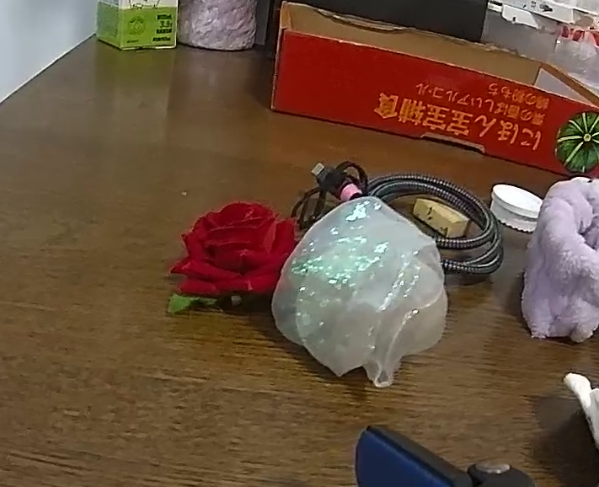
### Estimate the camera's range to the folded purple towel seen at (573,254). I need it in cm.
About 26.7 centimeters

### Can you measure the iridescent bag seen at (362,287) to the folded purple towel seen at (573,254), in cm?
About 12.0 centimeters

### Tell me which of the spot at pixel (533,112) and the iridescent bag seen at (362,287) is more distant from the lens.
The spot at pixel (533,112)

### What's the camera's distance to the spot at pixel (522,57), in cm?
About 70.7 centimeters

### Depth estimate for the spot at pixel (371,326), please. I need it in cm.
About 20.7 centimeters

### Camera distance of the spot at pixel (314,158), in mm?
About 439 millimeters

